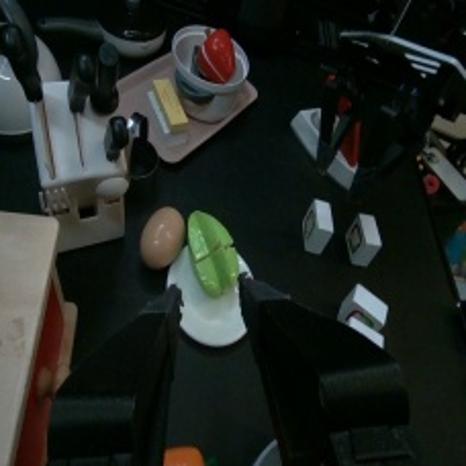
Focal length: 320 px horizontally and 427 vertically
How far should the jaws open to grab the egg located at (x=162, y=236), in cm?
4.1
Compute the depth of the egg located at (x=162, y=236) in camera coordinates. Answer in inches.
13.1
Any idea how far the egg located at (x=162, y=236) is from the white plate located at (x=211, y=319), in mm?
83
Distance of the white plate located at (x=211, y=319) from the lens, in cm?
33.3
